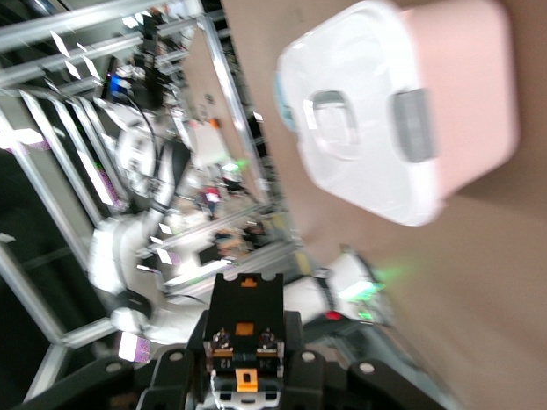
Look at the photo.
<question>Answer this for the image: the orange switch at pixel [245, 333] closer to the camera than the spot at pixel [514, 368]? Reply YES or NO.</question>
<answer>YES</answer>
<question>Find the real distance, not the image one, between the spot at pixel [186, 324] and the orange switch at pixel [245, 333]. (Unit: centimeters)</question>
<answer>65.5cm</answer>
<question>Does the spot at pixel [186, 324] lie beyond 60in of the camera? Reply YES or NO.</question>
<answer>NO</answer>
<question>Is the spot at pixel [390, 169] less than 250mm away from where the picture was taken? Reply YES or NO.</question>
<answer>NO</answer>
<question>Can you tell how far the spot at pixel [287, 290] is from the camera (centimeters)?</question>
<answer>97.2cm</answer>
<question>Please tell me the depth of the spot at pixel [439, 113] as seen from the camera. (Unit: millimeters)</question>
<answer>311mm</answer>
